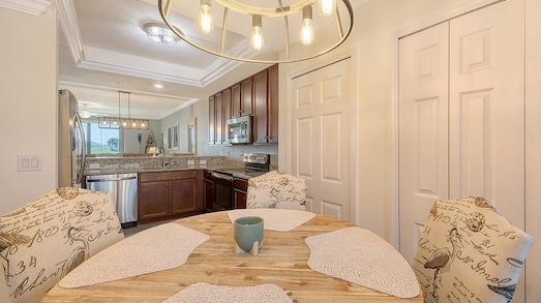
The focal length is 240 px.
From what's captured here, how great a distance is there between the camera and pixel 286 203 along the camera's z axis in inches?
72.9

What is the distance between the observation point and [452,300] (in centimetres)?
75

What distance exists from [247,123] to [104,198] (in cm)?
232

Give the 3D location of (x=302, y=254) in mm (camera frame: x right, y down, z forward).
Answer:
(133, 403, 933)

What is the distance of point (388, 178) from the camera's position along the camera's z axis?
1.66m

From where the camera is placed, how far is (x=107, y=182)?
3660 mm

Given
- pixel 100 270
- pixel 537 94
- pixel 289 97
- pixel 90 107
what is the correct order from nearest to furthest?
pixel 100 270 < pixel 537 94 < pixel 289 97 < pixel 90 107

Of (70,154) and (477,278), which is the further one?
(70,154)

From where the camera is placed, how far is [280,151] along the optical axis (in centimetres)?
281

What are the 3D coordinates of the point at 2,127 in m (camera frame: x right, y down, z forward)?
(-1.81, -0.17, 1.80)

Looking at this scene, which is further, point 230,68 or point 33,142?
point 230,68

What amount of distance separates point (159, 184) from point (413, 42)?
3.91 metres

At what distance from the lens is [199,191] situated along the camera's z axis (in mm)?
4341

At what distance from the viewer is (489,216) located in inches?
29.4

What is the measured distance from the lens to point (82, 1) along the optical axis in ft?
7.43

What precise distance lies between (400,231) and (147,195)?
3648mm

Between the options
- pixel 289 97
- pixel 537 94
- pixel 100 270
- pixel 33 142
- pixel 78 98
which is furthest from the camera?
pixel 78 98

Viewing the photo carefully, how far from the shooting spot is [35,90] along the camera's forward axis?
6.17 feet

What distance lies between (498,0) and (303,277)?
1647 mm

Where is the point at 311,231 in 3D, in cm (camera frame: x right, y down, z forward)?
(22, 39, 118)

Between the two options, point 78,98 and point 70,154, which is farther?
point 78,98

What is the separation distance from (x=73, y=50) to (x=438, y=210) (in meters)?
3.57

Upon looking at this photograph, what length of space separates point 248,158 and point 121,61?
2240 millimetres
